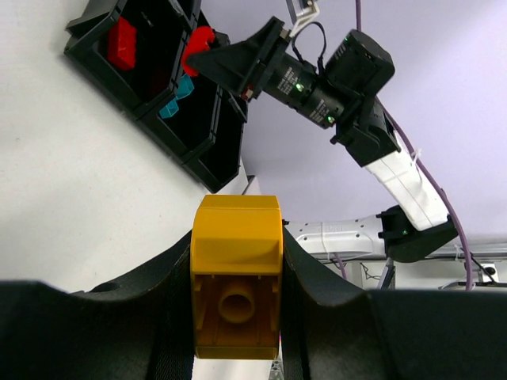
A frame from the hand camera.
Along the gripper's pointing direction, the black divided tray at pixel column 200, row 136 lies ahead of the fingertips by 33.5 cm.
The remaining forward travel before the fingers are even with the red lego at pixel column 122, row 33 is 36.2 cm.
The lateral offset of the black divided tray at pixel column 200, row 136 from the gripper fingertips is 9.0 cm to the left.
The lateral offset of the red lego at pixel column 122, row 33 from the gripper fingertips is 18.1 cm to the left.
